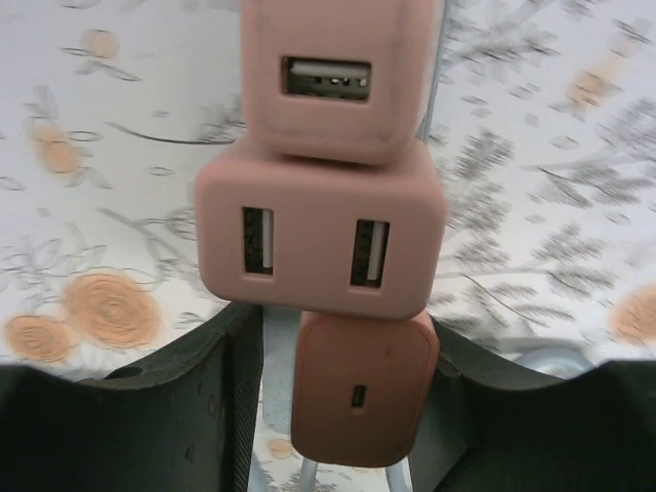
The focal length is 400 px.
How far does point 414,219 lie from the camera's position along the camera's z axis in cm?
6.0

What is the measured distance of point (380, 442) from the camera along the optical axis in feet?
0.291

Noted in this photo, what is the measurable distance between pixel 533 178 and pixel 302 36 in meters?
0.115

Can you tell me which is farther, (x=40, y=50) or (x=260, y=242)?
(x=40, y=50)

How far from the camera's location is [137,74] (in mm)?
127

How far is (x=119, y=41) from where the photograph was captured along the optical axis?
0.404 ft

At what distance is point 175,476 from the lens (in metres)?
0.067

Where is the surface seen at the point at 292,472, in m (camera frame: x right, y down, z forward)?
(-0.017, 0.120, 0.212)

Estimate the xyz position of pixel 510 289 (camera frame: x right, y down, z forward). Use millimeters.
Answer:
(74, 17, 158)

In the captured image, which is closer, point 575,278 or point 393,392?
point 393,392

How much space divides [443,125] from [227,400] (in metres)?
0.105

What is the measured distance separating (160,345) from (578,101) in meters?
0.185

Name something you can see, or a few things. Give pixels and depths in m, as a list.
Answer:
- socket cube [318,241]: 0.064 m

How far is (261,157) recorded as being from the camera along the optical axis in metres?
0.064

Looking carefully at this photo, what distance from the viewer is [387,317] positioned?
70 millimetres

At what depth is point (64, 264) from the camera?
16.0 centimetres

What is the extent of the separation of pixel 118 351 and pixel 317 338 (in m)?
0.139

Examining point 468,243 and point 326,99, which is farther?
point 468,243
